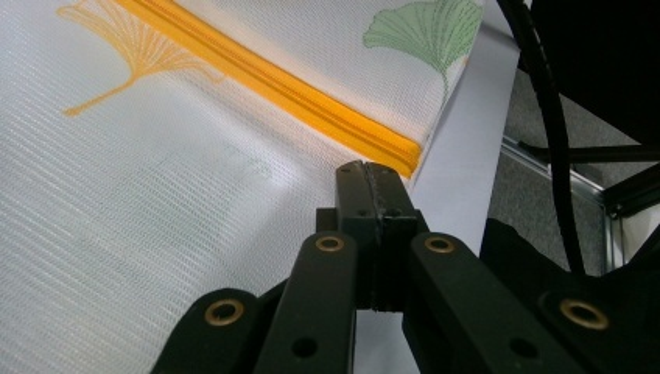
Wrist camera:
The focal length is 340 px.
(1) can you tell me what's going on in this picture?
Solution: a black gripper is at the end of a yellow zipper on a white mesh fabric item with leaf prints, lying on a white surface.
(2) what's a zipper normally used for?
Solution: it's used to open and close things like bags or clothes.
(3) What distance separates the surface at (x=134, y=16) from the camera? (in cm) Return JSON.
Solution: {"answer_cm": 12.1}
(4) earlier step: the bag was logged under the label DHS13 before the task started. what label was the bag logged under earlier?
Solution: it was logged under the label DHS13.
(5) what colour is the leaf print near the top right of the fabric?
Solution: pale green
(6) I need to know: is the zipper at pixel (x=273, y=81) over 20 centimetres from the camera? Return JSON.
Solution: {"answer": false}
